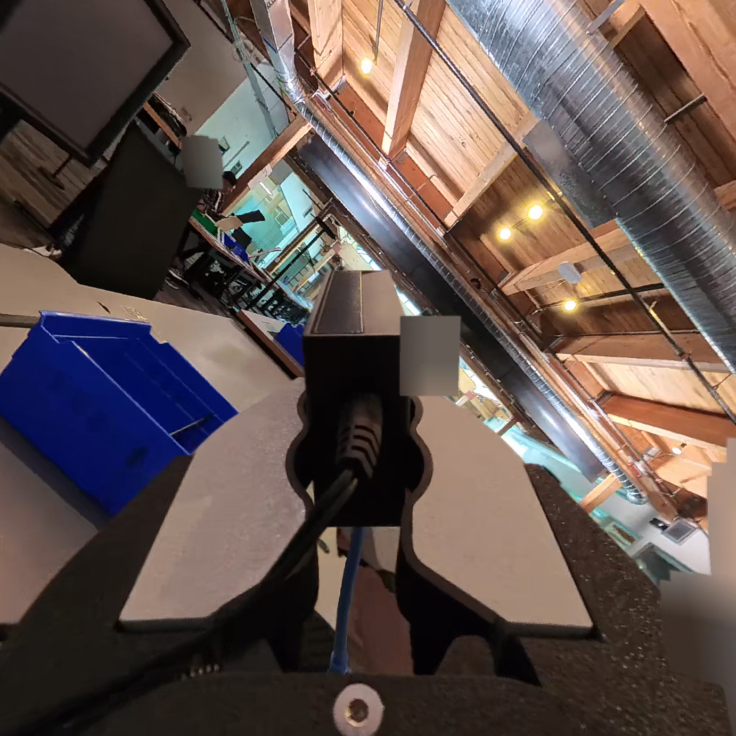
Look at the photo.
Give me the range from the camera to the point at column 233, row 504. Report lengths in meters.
0.08
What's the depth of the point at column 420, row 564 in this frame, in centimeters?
7
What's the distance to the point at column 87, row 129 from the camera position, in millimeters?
859
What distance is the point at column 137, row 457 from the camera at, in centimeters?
38
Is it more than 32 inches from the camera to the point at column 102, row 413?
No
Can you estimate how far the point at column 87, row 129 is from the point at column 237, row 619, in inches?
42
